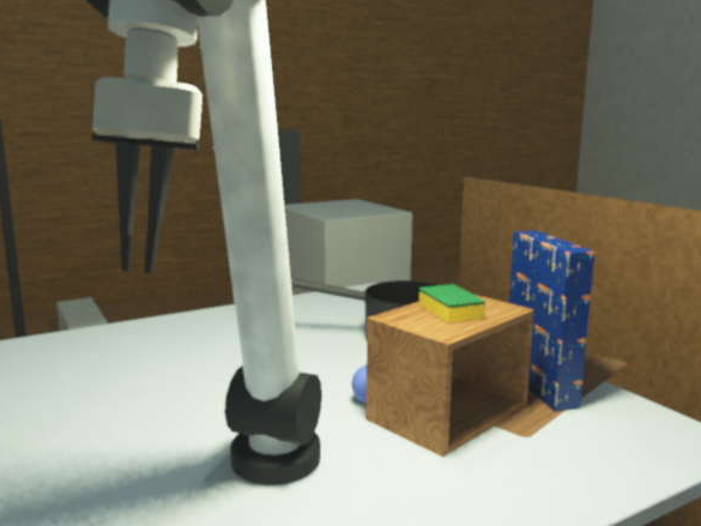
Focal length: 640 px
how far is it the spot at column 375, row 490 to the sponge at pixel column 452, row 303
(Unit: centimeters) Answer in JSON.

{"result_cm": 31.7}

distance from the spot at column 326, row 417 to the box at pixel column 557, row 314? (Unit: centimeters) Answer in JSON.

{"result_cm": 44.4}

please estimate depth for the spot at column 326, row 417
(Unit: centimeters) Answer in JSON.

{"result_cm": 111.8}

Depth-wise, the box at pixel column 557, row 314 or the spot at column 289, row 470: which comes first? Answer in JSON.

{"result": "spot at column 289, row 470"}

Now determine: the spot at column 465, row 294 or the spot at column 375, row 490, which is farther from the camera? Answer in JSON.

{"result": "spot at column 465, row 294"}

